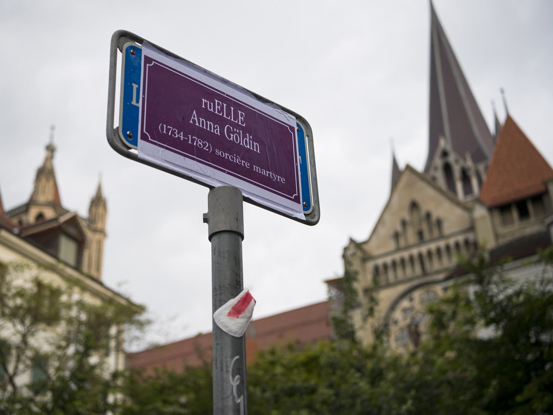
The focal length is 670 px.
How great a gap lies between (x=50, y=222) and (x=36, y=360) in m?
11.0

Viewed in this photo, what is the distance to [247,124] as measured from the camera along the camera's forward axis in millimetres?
2815

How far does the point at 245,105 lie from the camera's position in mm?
2850

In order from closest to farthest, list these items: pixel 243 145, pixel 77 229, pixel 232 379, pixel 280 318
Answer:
pixel 232 379, pixel 243 145, pixel 77 229, pixel 280 318

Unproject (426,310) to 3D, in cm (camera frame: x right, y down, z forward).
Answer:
(607, 417, 2717)

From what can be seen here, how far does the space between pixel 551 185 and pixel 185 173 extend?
38.8 m

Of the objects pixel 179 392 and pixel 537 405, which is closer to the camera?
pixel 537 405

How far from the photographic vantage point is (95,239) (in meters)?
44.8

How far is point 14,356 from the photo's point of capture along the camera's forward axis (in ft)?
63.7

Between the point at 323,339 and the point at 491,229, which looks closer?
the point at 491,229

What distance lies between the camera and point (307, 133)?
10.4ft

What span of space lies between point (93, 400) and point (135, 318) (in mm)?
4870

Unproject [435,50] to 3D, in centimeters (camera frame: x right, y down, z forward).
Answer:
(1745, -1722, 7361)

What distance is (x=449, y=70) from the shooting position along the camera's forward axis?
70616 millimetres

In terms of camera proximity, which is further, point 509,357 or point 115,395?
point 115,395

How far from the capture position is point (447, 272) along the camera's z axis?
40.1 metres

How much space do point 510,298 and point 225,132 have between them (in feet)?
56.0

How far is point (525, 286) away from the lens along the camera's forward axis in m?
22.1

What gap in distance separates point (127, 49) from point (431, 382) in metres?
16.6

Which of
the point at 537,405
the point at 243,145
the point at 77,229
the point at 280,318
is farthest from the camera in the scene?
the point at 280,318

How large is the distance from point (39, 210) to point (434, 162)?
33721 millimetres

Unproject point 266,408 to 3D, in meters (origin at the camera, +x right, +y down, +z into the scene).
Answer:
(-0.30, 5.86, 19.54)

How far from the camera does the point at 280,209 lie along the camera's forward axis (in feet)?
9.13
